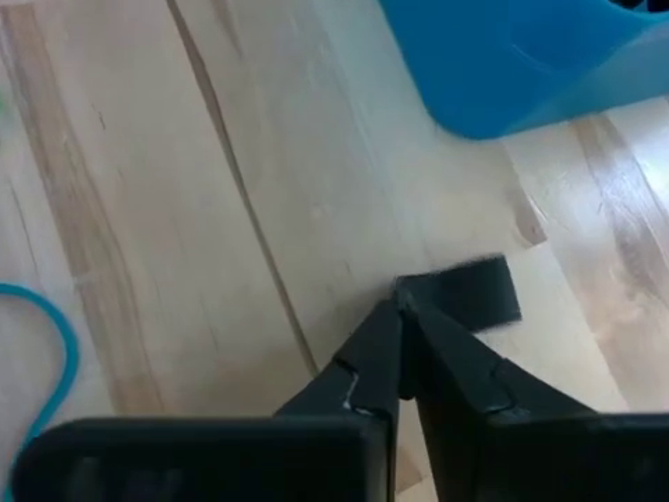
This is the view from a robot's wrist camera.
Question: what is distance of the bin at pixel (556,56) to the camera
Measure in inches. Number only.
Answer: 3.7

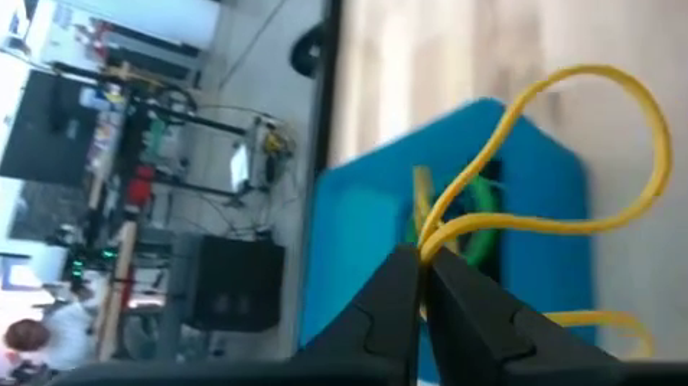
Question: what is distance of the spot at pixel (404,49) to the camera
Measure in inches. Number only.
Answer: 16.0

